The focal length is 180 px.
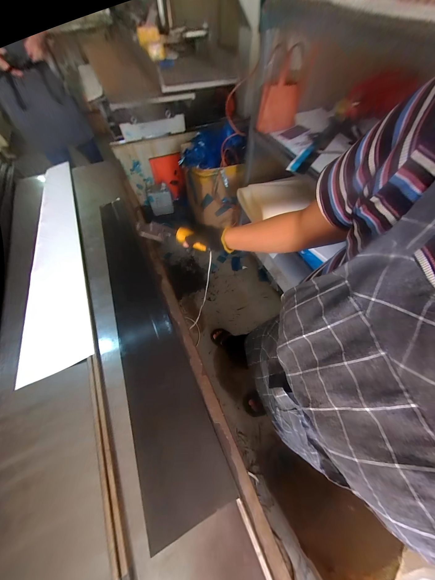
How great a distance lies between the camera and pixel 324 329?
20.1 centimetres

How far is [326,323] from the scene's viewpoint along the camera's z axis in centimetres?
19.8

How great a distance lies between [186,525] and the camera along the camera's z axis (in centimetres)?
32.0

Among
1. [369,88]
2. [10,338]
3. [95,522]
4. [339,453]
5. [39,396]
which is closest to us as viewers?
[339,453]

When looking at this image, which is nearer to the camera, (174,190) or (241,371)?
(241,371)

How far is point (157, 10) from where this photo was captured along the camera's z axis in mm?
1121

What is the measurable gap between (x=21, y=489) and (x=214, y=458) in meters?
0.353

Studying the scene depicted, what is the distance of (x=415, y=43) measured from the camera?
0.664 metres

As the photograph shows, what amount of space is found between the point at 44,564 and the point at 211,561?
0.263 meters

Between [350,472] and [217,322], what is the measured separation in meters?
1.131

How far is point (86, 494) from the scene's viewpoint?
328mm

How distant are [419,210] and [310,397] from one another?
209 millimetres

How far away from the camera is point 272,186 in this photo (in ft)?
3.482

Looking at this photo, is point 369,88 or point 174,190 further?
point 174,190

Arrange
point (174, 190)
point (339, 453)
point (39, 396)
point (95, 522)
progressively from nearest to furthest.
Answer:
point (339, 453), point (95, 522), point (39, 396), point (174, 190)

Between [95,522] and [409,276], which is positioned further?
[95,522]

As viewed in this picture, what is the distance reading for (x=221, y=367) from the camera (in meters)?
1.172

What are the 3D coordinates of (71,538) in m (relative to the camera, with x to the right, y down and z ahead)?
(-0.240, 0.409, 0.303)

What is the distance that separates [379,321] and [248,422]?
1.164m

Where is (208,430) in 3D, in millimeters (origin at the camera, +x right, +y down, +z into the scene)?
(-22, 348, 455)

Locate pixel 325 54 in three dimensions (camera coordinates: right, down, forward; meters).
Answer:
(0.420, -0.917, 0.717)

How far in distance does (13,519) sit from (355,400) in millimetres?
572

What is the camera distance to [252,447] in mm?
1000
